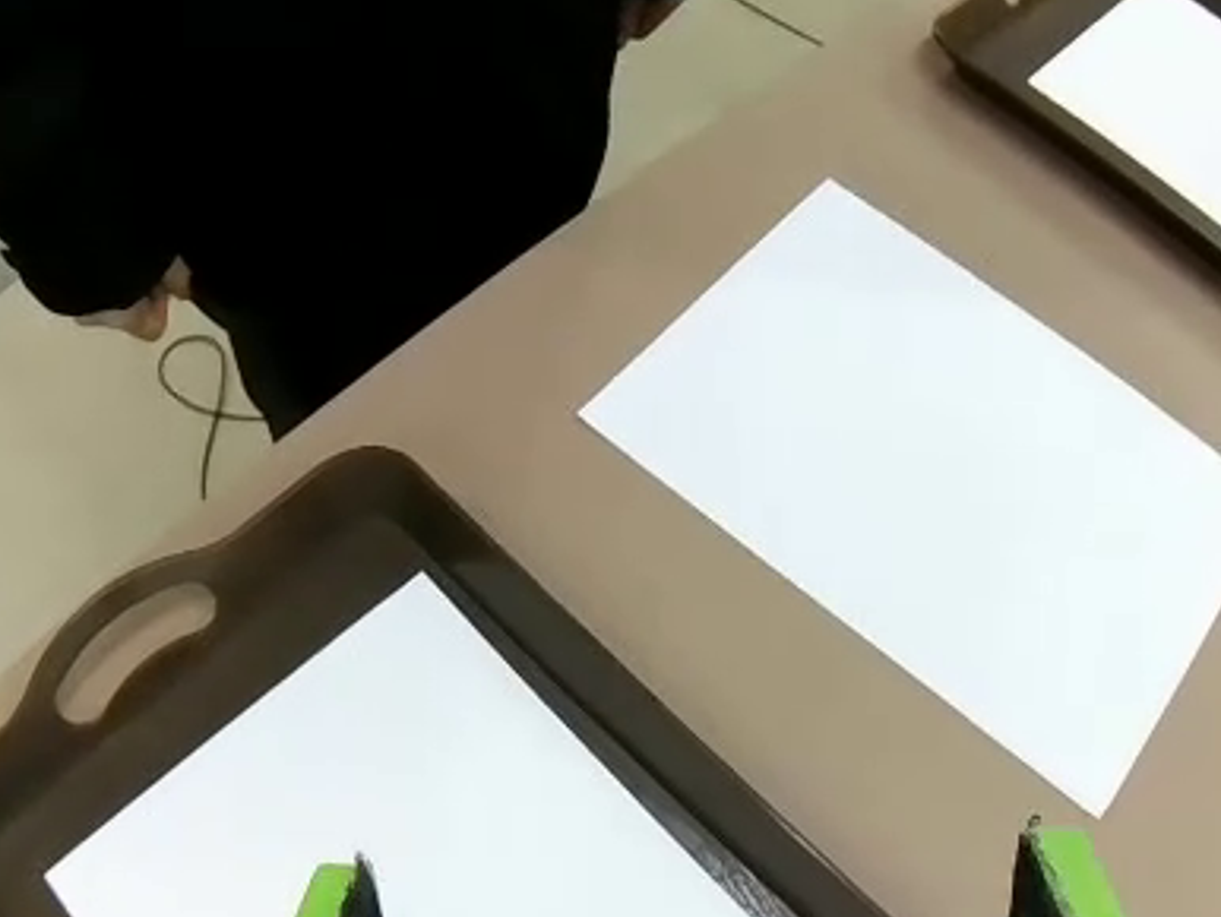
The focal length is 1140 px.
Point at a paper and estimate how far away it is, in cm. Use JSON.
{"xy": [896, 437], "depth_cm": 54.3}
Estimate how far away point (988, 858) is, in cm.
45.8
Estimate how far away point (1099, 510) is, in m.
0.534
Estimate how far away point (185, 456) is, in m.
1.503
